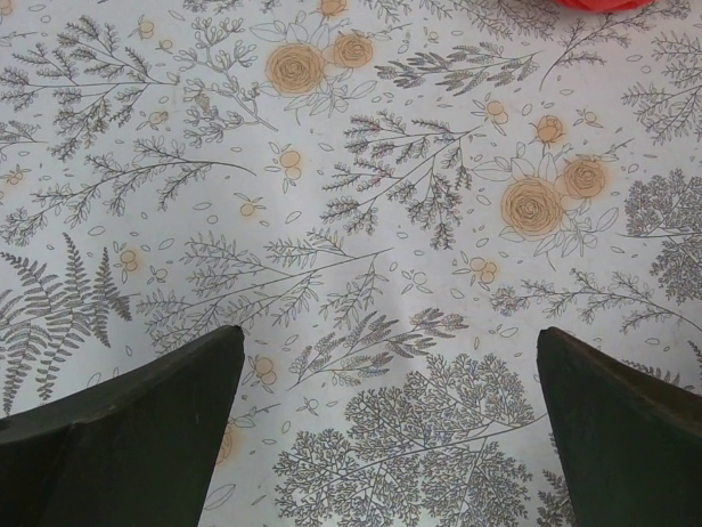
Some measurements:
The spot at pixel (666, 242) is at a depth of 0.29m.
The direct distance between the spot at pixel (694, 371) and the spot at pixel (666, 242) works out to 0.08m.
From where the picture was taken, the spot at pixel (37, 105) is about 0.34m away.
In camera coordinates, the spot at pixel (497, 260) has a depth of 0.30m.
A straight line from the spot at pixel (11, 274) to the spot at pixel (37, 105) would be 0.11m long.
